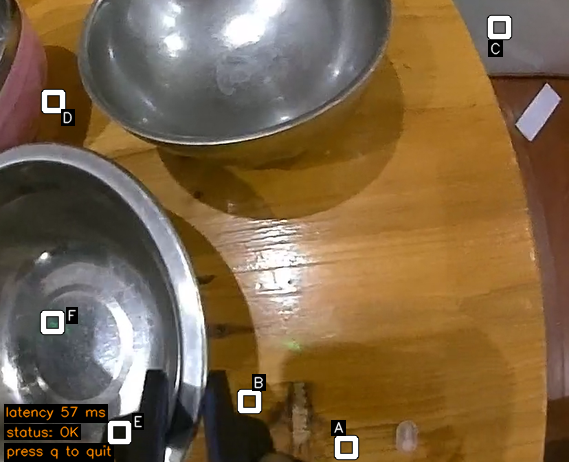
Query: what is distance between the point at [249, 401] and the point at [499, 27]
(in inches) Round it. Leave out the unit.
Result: 35
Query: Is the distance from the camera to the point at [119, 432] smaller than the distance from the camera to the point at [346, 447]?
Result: Yes
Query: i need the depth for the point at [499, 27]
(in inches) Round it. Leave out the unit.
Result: 28
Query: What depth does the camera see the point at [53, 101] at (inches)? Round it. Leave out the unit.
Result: 8
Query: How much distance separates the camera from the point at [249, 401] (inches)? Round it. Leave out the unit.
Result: 6
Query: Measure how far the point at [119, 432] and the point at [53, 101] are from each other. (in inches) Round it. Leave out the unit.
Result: 7
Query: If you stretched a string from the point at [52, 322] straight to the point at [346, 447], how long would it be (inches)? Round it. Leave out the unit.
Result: 5
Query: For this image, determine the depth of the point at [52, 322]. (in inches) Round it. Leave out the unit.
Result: 6
